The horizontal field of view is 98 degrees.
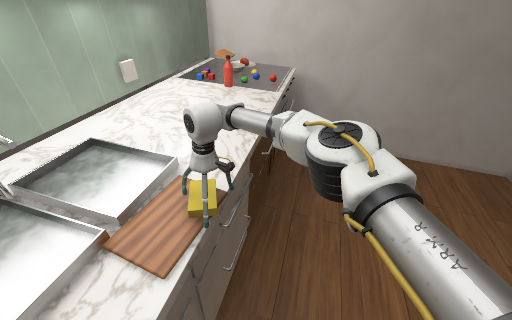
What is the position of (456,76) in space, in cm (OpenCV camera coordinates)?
(184.9, -77.0, 206.6)

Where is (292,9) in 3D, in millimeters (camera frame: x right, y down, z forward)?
(346, -1427, 2123)

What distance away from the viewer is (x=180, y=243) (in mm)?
640

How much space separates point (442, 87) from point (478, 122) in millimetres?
540

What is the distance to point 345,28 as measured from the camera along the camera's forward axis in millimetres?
2093

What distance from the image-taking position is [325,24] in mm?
2118

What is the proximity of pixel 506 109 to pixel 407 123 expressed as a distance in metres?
0.79

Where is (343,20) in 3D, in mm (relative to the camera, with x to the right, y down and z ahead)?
(806, -1285, 2063)

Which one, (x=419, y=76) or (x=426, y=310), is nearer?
(x=426, y=310)

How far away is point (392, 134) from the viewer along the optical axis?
252.9 centimetres

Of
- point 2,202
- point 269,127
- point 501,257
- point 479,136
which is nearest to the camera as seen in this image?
point 269,127

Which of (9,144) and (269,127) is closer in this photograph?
(269,127)

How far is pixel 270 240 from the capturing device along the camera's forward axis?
5.561 ft

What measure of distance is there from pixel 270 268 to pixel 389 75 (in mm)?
2104

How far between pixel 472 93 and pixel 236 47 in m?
2.36

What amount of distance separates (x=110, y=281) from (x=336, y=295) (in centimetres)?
132.7

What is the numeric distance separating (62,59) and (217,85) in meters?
0.93

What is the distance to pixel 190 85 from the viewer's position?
5.648 ft

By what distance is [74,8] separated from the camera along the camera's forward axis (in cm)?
107.4

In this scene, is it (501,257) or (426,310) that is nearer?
(426,310)

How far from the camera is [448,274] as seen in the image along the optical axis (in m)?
0.17

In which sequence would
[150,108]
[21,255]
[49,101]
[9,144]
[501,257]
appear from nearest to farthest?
[9,144], [21,255], [49,101], [150,108], [501,257]

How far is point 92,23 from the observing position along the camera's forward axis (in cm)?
117.0
